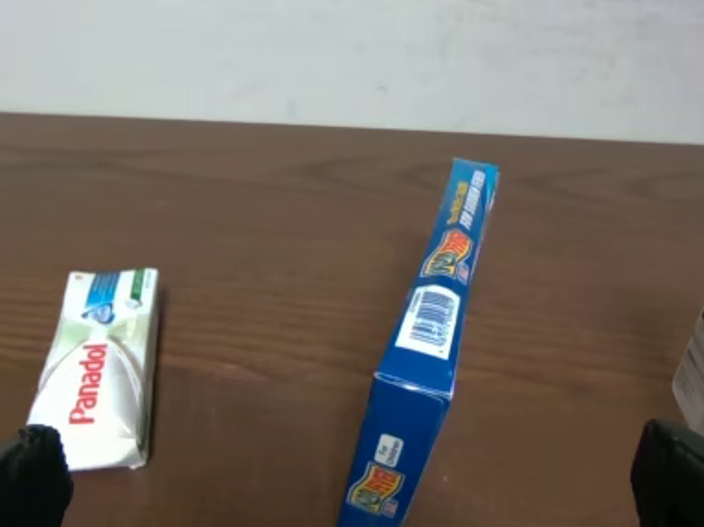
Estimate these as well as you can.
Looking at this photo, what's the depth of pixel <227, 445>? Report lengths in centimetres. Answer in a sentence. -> The range from the camera to pixel <227, 445> is 29.2 cm.
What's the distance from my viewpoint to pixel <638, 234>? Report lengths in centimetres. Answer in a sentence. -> From the viewpoint of this photo, pixel <638, 234> is 46.5 cm away.
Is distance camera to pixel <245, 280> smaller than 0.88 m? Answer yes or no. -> Yes.
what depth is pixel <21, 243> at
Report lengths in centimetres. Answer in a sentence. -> The camera sees pixel <21, 243> at a depth of 41.7 cm.
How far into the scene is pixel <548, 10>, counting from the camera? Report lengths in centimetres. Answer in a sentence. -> The camera is separated from pixel <548, 10> by 52.7 cm.
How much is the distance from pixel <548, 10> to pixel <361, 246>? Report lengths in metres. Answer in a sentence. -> Measured in 3D, the distance from pixel <548, 10> to pixel <361, 246> is 0.288 m.
